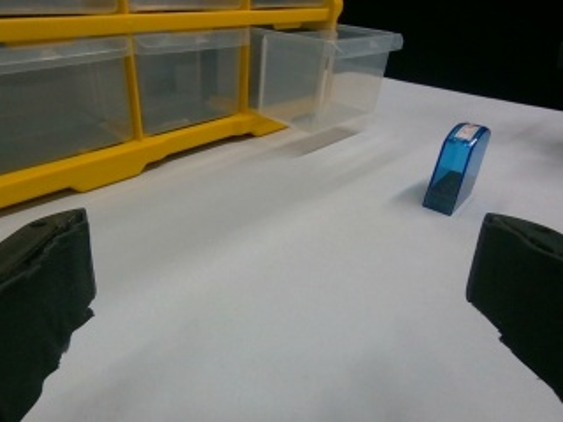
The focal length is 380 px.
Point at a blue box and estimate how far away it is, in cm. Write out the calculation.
Location: (458, 167)
Opposite edges: (441, 211), (473, 123)
Size in the image = sqrt((473 - 441)^2 + (211 - 123)^2) = 94 px
True size: about 6.5 cm
Distance = focal length * true size / size in the image = 380 * 6.5 / 94 = 26.3 cm
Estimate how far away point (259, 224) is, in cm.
26.4
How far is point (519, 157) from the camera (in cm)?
37.7
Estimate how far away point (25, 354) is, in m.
0.066
